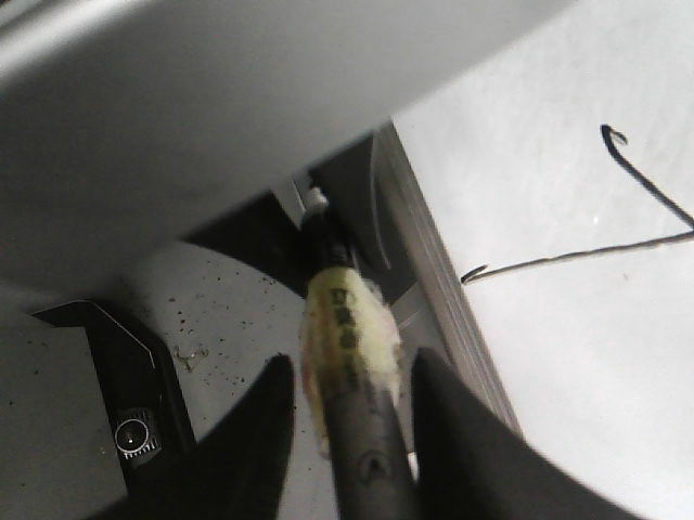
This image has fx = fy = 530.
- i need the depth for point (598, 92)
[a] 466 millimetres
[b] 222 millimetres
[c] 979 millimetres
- b
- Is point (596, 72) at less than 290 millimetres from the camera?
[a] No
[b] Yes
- b
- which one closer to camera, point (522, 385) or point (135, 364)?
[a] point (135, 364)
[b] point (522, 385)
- b
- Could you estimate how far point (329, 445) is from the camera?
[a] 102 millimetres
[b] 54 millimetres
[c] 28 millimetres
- a
